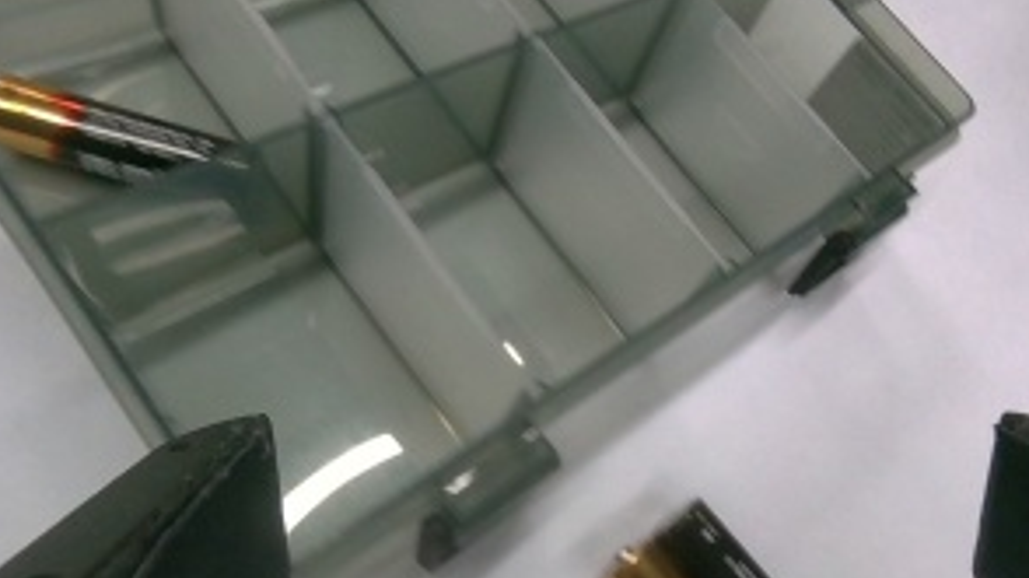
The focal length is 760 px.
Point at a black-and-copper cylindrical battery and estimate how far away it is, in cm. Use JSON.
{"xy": [54, 124], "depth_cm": 14.5}
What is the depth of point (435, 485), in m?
0.119
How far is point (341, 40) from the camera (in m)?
0.189
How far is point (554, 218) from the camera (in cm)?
18.0
